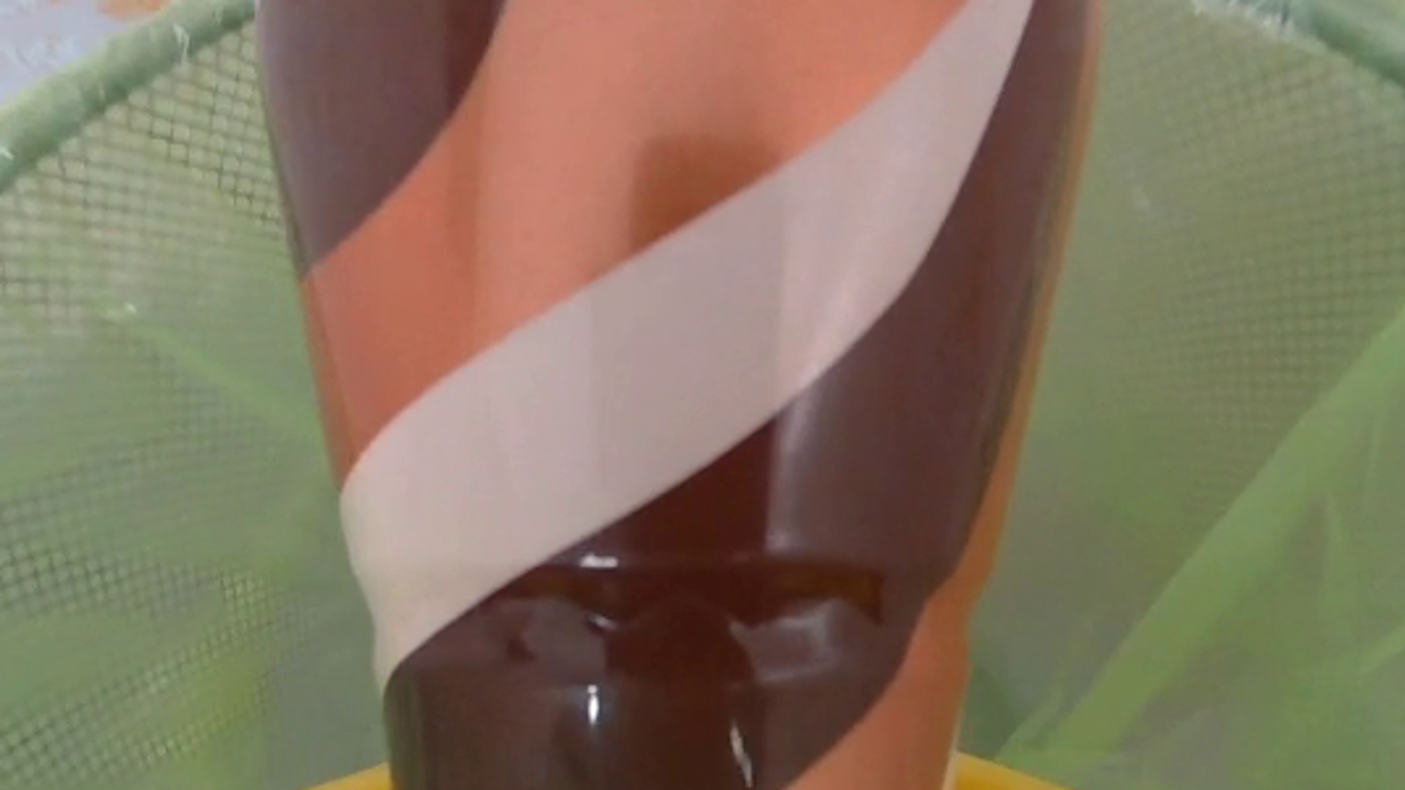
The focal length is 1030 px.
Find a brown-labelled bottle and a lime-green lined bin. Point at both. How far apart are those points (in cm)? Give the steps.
Brown-labelled bottle: at (678, 308), depth ~ 5.7 cm
Lime-green lined bin: at (69, 463), depth ~ 16.5 cm
Gap across the image ~ 10.0 cm
Depth gap = 16.5 - 5.7 = 10.8 cm
Total distance = sqrt(gap across the image**2 + depth gap**2) = sqrt(10.0**2 + 10.8**2) = 14.7 cm
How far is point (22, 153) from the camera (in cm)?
15.0
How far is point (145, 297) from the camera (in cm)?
17.1
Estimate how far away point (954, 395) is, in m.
0.06
